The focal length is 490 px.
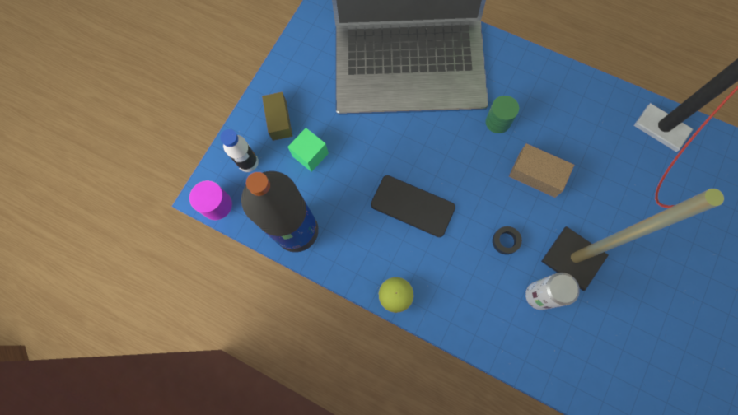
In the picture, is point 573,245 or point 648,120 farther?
point 648,120

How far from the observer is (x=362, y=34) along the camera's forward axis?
1.08 m

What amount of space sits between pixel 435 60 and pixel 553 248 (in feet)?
1.51

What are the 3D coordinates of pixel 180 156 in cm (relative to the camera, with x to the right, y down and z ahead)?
(-76.0, -20.5, 199.3)

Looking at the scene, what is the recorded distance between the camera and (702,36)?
6.734 feet

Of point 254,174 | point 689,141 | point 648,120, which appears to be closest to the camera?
point 254,174

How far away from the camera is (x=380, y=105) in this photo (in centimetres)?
103.2

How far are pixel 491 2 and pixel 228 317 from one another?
5.550ft

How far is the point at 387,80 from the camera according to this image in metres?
1.05

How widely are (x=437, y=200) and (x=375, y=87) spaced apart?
27.7 centimetres

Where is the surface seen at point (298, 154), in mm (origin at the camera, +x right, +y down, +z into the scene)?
(-138, -104, 966)

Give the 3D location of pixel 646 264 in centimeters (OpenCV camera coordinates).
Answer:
(52.8, 10.9, 94.0)

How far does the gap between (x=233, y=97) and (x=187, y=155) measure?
0.30m

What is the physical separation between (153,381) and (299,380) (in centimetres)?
76.9

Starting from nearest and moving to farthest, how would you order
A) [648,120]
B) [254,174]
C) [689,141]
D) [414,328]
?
[254,174]
[689,141]
[414,328]
[648,120]

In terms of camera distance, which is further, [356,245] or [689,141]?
[356,245]

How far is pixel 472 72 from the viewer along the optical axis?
1.04 metres

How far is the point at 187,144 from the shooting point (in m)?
2.01

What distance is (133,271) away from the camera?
187.8 centimetres

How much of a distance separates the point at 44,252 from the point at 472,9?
71.15 inches

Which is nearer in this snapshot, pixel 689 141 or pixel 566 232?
pixel 689 141

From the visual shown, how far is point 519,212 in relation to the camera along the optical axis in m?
0.97

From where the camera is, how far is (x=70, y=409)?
2.411 feet
